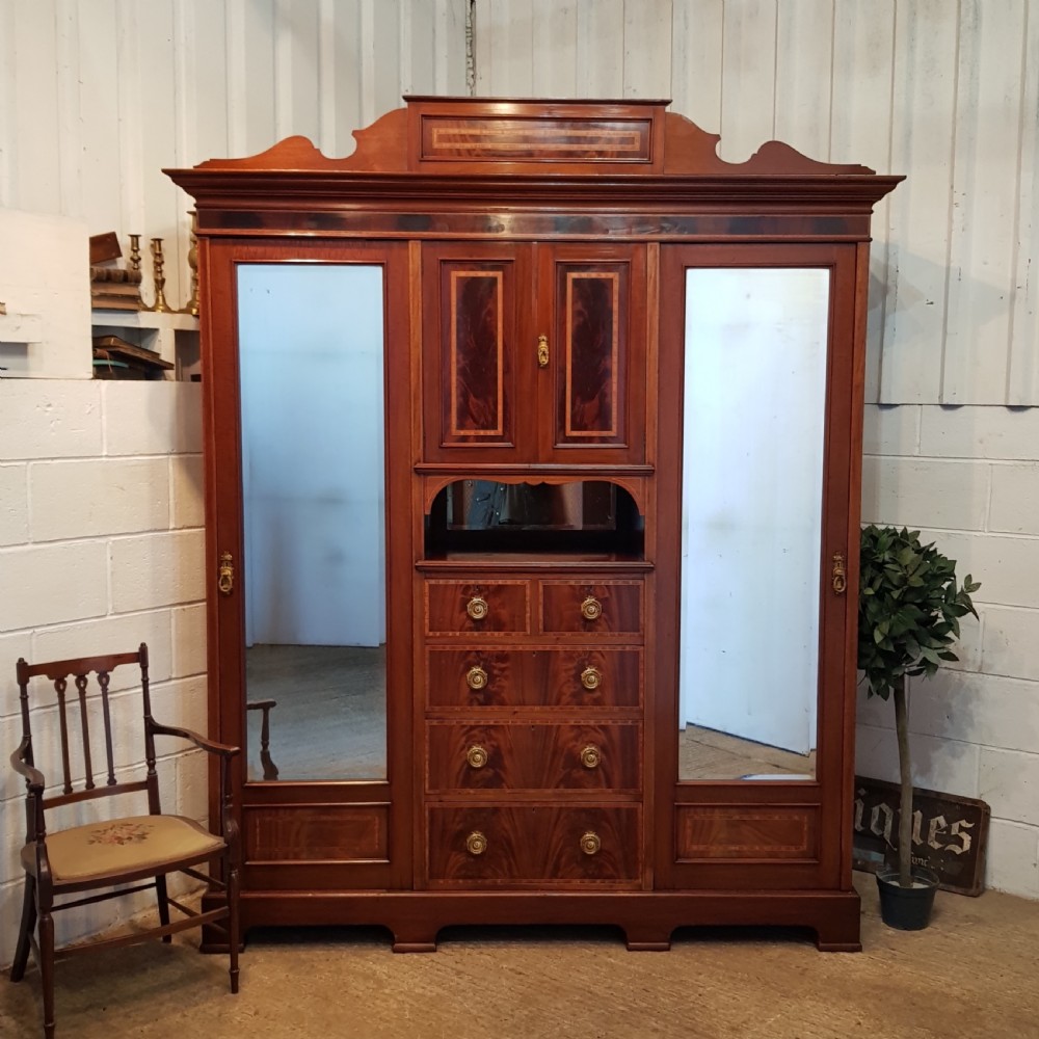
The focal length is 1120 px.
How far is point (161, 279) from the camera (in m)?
3.291
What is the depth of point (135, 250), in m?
3.256
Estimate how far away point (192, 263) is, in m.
3.381
